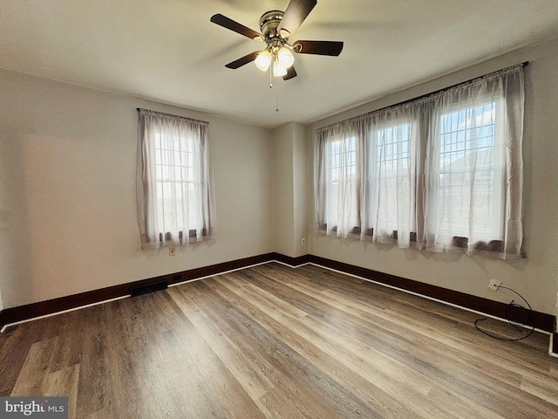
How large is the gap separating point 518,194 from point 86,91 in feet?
15.5

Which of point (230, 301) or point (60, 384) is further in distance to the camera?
point (230, 301)

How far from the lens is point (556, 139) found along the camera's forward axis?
193cm

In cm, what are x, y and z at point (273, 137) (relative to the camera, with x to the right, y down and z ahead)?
(-11, -142, 438)

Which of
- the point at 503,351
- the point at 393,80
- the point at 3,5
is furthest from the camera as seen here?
the point at 393,80

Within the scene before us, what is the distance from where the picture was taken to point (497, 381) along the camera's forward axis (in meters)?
1.49

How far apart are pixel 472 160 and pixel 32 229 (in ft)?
15.4

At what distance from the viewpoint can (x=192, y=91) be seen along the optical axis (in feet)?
9.10

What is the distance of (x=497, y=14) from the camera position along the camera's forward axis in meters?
1.65

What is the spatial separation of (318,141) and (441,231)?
2289 millimetres

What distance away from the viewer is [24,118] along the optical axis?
2.34 meters

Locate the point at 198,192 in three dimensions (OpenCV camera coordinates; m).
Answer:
(-1.24, -0.26, 3.42)

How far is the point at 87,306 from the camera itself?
2.63 m

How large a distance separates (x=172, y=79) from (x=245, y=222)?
2.37 meters

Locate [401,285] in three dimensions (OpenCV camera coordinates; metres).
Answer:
(1.64, 1.02, 2.97)

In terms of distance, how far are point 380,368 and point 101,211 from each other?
3343 mm

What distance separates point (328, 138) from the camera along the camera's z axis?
374cm

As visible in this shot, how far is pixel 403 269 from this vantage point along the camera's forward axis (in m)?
2.95

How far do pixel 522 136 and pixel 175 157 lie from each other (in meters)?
3.92

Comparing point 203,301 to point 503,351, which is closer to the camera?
point 503,351

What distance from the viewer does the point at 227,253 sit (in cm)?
383

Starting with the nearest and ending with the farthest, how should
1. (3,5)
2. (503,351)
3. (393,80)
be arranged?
(3,5) → (503,351) → (393,80)

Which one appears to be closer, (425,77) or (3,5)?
(3,5)
